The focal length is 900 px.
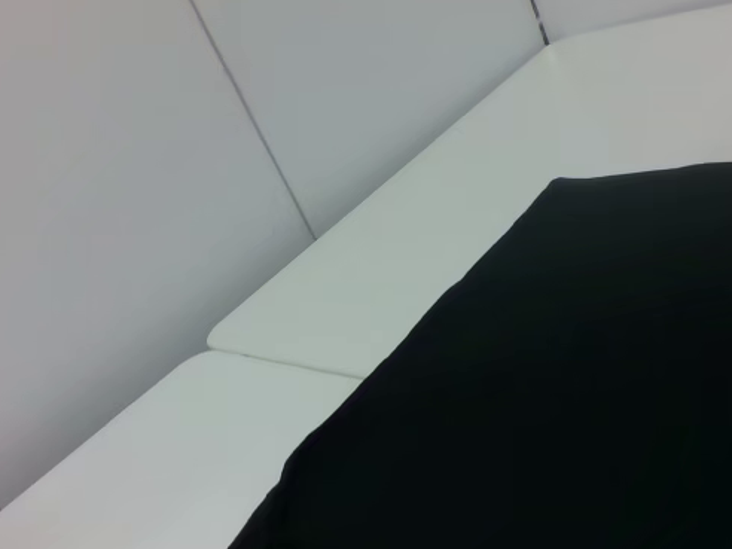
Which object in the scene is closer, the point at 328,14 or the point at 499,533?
the point at 499,533

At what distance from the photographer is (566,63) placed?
1.002 metres

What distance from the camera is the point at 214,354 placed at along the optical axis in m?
0.769

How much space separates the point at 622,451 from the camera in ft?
1.456

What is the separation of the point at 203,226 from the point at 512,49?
438mm

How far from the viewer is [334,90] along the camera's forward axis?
919 mm

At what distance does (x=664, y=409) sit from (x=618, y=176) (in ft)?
0.941

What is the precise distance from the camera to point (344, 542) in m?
0.474

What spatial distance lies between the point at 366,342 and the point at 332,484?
0.161 meters

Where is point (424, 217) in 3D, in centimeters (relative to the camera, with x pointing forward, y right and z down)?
(81.9, 5.3, -5.1)

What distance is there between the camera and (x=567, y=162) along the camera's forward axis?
780 millimetres

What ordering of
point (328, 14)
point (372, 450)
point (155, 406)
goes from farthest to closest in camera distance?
point (328, 14), point (155, 406), point (372, 450)

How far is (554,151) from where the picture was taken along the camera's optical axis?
32.11 inches

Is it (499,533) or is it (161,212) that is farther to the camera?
(161,212)

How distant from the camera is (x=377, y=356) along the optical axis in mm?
641

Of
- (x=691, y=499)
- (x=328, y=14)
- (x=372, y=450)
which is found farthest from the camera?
(x=328, y=14)

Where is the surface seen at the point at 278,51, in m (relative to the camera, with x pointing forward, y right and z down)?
(0.875, -0.084, -0.214)

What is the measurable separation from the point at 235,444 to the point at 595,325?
0.257 meters

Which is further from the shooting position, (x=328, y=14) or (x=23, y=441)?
(x=328, y=14)

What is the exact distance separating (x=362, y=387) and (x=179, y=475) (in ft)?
0.471

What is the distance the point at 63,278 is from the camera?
2.530 feet

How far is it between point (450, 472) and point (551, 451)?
0.056 metres

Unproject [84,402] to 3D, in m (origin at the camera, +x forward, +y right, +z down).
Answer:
(0.794, -0.251, 0.114)
